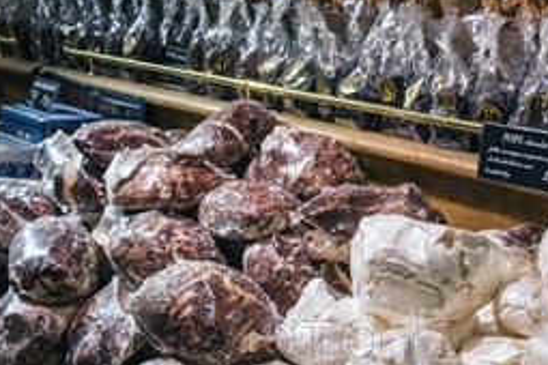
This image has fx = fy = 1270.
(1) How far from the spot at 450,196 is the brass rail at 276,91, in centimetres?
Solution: 29.8 centimetres.
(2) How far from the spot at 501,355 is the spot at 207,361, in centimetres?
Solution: 24.3 centimetres.
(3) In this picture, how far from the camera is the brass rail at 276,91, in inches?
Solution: 58.7 inches.
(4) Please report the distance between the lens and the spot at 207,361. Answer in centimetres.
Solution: 102.8 centimetres.
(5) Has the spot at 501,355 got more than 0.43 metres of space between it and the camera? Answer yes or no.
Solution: Yes.
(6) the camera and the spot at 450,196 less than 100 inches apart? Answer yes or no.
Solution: Yes.
